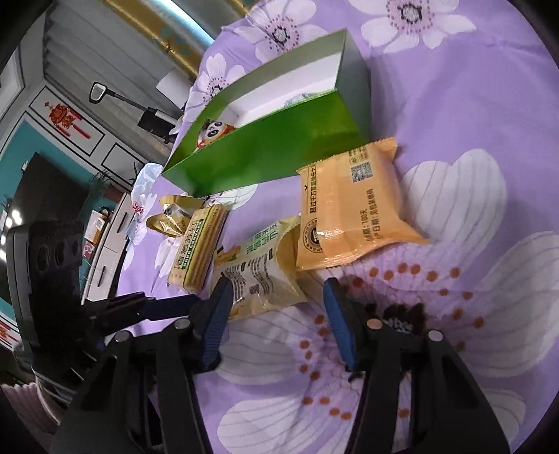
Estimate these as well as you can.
> Judging from the image, how far is the surface at column 325, row 313 from the surface at column 249, row 168?
roughly 153 mm
> What's the distance to the surface at column 354, row 250 from the camera position?
About 109 mm.
> Which is farther out, the surface at column 406, row 192 or the surface at column 384, row 231?
My answer is the surface at column 406, row 192.
> Estimate the camera's range to the surface at column 298, row 323.
Roughly 127 mm from the viewpoint.
> From this vantage point, how far off is the surface at column 249, row 168?
Roughly 208 mm from the viewpoint.
> Can you tell how far the surface at column 325, row 313 is from the camera?
Roughly 120 mm.
> Estimate depth: the surface at column 451, row 193.
It's about 103 mm away.
> How much distance lies between the surface at column 298, row 323 and the surface at column 384, row 231, point to point?
Approximately 77 mm.
